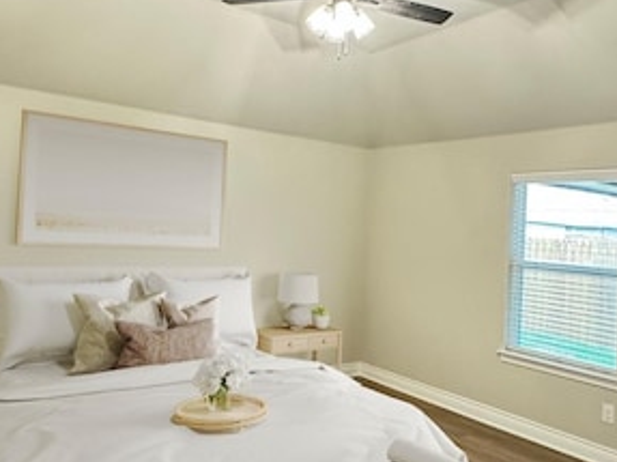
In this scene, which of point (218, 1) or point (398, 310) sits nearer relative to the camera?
point (218, 1)

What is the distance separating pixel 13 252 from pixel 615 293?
4011 mm

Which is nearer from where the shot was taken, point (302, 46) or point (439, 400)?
point (302, 46)

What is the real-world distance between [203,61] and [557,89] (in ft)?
7.79

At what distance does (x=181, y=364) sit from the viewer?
10.7ft

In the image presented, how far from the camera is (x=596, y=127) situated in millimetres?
3869

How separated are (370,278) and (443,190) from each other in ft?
3.94

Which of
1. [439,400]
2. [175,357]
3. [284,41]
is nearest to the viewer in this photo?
[175,357]

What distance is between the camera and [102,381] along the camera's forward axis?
295 centimetres

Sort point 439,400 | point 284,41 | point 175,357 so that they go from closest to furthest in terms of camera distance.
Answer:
point 175,357
point 284,41
point 439,400

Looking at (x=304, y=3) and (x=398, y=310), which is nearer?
(x=304, y=3)

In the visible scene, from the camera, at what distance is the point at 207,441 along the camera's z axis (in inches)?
92.9

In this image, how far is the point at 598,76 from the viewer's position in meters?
3.47

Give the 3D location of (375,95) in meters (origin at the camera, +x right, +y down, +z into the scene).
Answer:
(0.55, -1.13, 4.75)

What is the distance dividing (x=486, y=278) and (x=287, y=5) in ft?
8.39

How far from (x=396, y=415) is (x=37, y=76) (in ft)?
9.98

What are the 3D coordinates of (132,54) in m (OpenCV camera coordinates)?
(-1.15, -1.16, 3.72)

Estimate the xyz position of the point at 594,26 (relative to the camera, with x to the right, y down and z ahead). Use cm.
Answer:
(158, -114, 315)

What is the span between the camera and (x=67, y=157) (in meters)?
3.99

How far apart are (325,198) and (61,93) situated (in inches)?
95.8

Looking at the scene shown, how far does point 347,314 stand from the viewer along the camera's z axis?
5.59m

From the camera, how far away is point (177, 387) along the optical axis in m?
3.01

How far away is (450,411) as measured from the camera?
4694 millimetres
